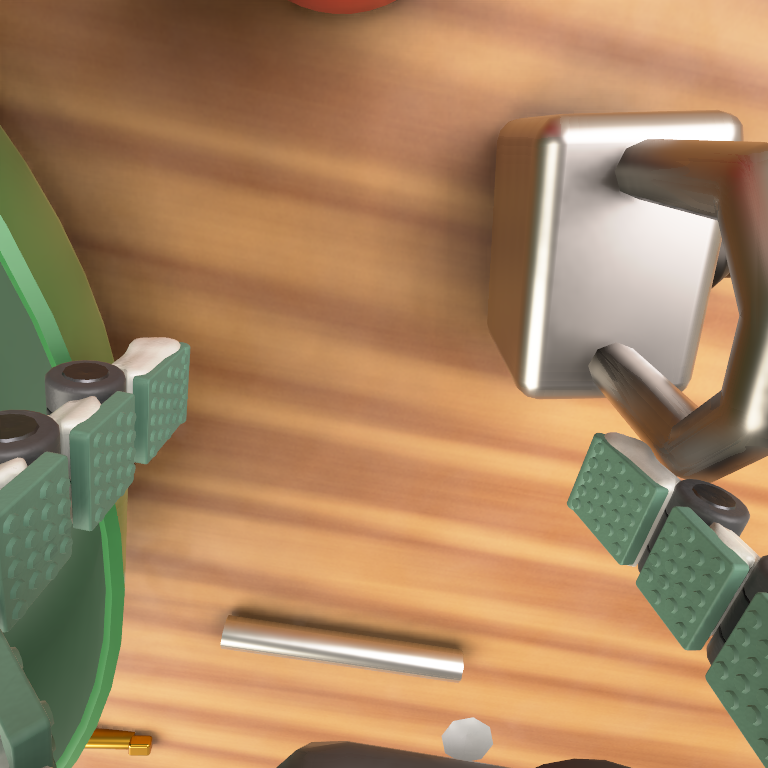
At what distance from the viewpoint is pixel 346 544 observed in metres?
0.311

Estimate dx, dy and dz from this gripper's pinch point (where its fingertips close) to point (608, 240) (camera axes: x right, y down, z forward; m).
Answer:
(0.061, -0.053, 0.019)

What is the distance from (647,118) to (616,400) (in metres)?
0.079

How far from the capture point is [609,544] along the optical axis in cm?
13.4

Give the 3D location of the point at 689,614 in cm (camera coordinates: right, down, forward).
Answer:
(5.9, 4.5, 10.9)

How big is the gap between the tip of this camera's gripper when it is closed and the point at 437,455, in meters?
0.141

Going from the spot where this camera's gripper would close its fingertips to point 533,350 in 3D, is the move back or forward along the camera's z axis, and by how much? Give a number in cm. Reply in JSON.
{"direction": "forward", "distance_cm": 3.4}

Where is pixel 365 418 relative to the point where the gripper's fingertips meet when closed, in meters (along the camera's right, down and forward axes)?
(-0.015, 0.006, 0.129)

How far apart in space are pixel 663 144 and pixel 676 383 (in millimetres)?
80

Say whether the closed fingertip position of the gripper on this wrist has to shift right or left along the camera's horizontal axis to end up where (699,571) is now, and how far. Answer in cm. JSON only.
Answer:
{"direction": "right", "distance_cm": 5.5}

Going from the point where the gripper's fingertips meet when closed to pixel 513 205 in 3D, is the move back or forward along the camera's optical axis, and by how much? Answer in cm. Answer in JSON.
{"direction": "forward", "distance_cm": 4.2}

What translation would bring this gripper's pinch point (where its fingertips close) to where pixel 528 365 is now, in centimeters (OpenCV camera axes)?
(4.2, -1.7, 3.8)

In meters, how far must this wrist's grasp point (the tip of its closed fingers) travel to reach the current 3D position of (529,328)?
0.060

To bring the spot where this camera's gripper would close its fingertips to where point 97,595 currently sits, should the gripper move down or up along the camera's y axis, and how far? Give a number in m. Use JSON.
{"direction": "down", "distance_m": 0.071}

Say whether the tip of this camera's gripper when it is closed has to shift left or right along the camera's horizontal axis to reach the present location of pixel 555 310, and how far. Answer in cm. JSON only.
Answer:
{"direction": "right", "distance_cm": 4.8}

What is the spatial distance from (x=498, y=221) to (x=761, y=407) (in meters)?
0.136

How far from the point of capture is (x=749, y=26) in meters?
0.209

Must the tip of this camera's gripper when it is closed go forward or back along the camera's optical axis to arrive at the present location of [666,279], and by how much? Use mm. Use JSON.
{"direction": "forward", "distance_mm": 23}

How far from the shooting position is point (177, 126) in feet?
0.739

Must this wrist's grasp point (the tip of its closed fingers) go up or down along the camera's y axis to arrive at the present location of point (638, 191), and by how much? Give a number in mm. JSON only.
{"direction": "up", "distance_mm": 62}
